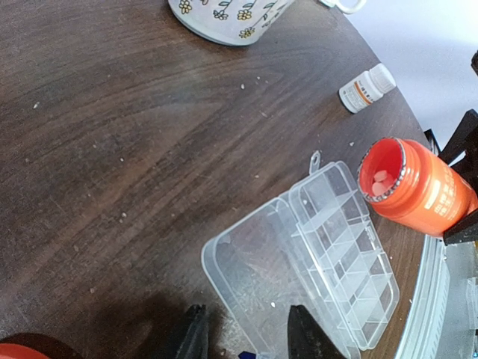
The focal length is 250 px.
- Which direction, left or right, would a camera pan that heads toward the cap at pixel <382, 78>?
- right
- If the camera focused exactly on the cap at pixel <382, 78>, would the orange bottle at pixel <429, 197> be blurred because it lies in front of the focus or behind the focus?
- in front of the focus
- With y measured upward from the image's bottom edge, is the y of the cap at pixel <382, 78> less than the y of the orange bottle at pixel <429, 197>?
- no
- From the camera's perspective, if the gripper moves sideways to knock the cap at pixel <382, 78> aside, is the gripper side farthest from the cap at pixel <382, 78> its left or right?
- left
